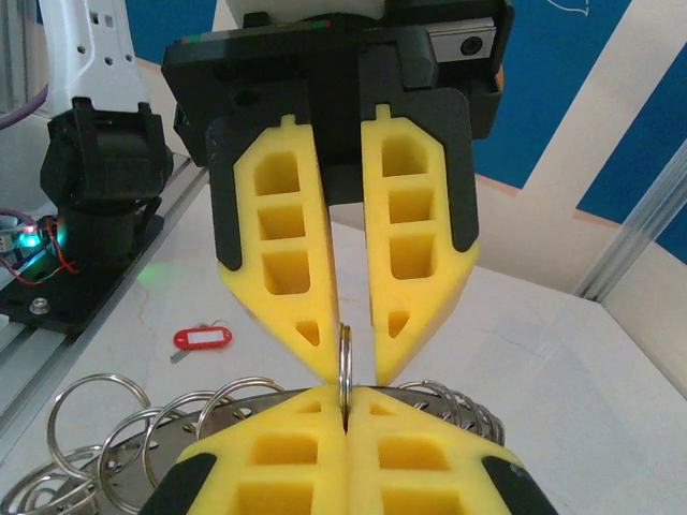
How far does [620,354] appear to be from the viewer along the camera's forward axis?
614 millimetres

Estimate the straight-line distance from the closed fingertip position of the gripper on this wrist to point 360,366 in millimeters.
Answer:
323

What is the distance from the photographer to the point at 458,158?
0.326ft

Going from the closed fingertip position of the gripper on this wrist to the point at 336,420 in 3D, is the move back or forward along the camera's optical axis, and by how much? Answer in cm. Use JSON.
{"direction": "back", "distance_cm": 1.9}

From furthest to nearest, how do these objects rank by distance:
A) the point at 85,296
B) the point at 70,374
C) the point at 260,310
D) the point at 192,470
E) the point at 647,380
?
1. the point at 647,380
2. the point at 85,296
3. the point at 70,374
4. the point at 260,310
5. the point at 192,470

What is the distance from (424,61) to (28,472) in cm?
29.9

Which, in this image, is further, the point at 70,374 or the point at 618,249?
the point at 618,249

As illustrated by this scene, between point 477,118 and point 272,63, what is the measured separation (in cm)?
6.7

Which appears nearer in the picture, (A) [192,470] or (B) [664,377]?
(A) [192,470]

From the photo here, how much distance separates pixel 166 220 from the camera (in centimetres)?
51.1

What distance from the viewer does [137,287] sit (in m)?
0.40

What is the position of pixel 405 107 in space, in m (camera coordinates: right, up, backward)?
(0.015, 0.036, -0.102)

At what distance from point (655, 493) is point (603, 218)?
0.48 m

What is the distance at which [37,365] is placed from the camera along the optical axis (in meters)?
0.30

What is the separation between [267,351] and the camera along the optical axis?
0.39 metres

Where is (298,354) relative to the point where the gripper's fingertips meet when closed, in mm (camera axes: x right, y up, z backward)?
(-11, 12, -2)

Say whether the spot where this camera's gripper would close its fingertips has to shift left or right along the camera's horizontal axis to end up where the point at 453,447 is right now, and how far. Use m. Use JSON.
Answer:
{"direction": "right", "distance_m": 0.016}

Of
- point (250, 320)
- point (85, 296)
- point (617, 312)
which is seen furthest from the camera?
point (617, 312)

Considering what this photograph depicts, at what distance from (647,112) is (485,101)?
0.70 metres

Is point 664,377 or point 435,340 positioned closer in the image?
point 435,340

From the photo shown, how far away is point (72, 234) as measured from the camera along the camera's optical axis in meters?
0.36

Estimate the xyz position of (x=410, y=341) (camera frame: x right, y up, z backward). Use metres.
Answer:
(0.016, -0.019, -0.095)

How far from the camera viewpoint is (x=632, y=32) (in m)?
0.59

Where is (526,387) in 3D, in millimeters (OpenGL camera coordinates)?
(207, -146, -469)

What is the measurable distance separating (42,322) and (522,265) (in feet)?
2.43

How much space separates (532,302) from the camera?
66.5cm

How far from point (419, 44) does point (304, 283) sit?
0.07m
